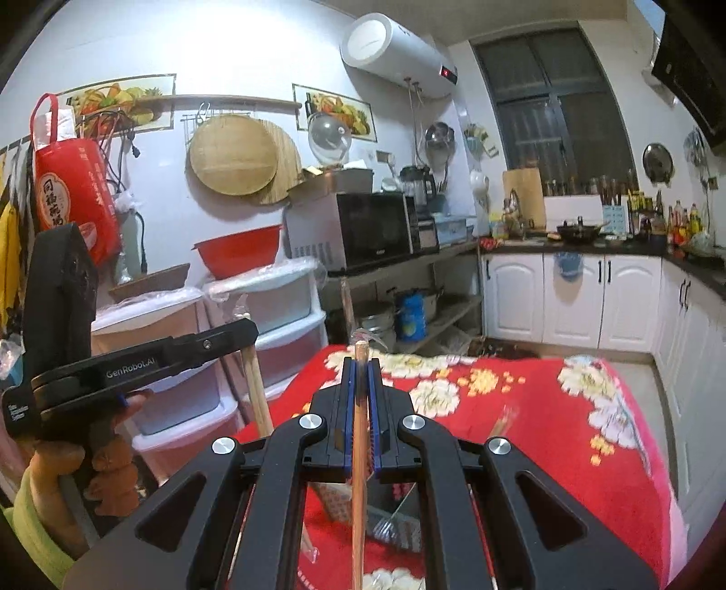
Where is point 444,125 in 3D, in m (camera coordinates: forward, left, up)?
(1.677, -0.613, 1.258)

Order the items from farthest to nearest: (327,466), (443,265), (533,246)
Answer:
(443,265) → (533,246) → (327,466)

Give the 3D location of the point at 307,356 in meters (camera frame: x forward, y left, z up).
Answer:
(0.862, 0.168, -0.186)

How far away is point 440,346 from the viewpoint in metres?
1.43

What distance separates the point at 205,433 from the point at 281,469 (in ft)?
2.41

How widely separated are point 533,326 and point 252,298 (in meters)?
1.63

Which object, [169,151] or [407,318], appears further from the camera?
[407,318]

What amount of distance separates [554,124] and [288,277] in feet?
7.73

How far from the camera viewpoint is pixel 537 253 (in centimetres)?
140.5

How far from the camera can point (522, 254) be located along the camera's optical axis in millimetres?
1482

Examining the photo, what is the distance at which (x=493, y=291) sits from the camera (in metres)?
1.67

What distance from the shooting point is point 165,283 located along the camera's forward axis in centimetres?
58.4

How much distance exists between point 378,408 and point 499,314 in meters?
1.85

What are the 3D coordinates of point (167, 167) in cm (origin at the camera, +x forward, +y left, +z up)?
(74.4, 69.7, 47.3)

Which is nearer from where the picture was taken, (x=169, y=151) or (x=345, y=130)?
(x=169, y=151)

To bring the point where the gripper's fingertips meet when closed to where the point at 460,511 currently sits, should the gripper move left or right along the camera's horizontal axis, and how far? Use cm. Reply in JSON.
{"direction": "right", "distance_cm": 2.0}

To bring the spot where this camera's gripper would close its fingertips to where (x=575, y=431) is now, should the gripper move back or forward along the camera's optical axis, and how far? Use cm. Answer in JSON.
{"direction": "forward", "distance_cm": 18.7}

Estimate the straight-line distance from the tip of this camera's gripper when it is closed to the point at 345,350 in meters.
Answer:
0.65

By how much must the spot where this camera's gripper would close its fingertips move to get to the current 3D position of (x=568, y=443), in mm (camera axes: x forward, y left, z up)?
(171, -324, -191)

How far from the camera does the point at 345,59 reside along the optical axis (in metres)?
1.24

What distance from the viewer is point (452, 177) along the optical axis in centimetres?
187.2

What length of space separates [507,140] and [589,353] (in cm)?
177.9

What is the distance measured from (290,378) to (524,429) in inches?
25.93

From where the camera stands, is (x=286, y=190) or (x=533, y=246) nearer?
(x=286, y=190)

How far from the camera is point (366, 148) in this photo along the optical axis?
4.751ft

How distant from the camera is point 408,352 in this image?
1.13m

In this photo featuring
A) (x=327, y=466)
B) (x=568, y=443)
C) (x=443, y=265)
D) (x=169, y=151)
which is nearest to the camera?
(x=327, y=466)
